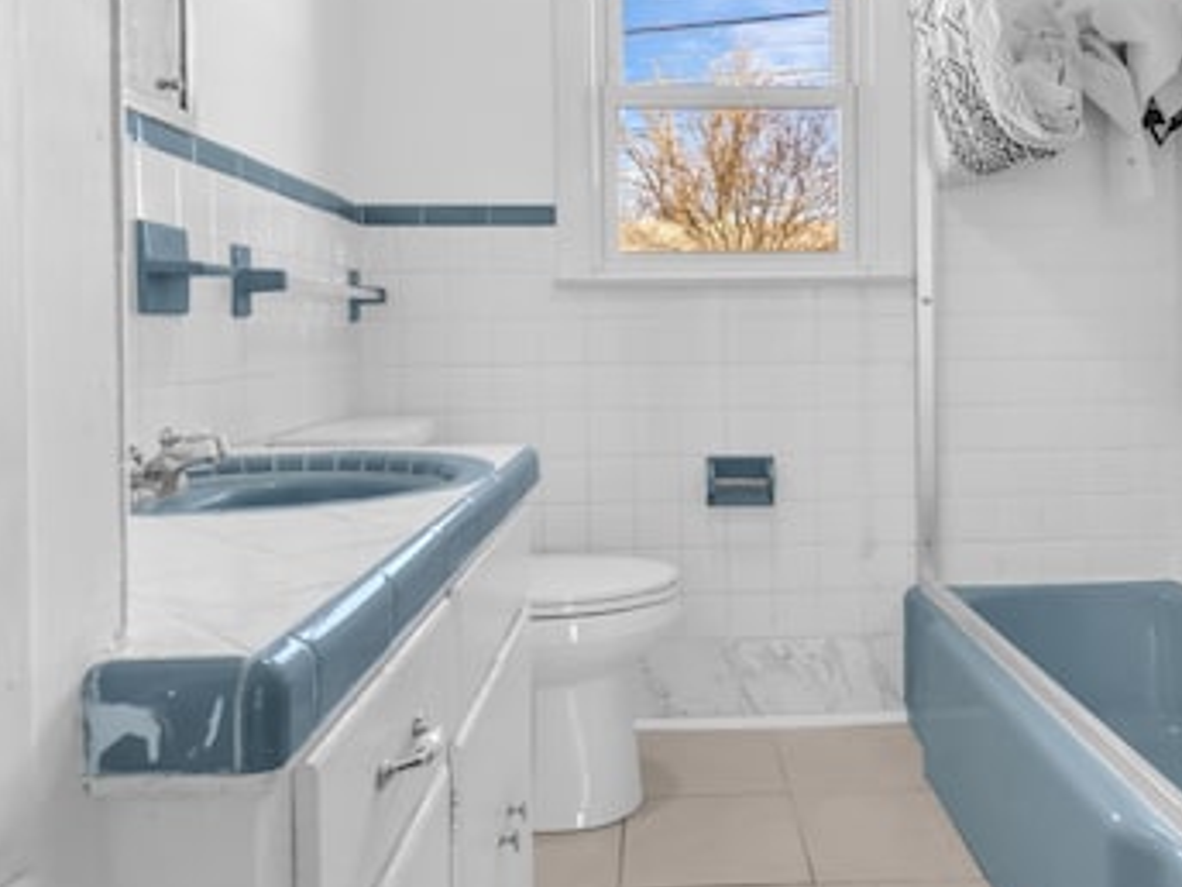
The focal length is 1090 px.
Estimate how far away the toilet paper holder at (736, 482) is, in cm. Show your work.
Edges: (705, 481), (776, 481)
Physical size: about 18.1 cm
Size in pixels = 776 - 705 = 71 px
Depth = focal length * physical size / size in pixels = 1090 * 18.1 / 71 = 277.9 cm
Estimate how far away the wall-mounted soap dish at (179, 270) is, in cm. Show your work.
Edges: (135, 272), (230, 273)
Physical size: about 13.4 cm
Size in pixels = sqrt((230 - 135)^2 + (273 - 272)^2) = 95 px
Depth = focal length * physical size / size in pixels = 1090 * 13.4 / 95 = 153.7 cm
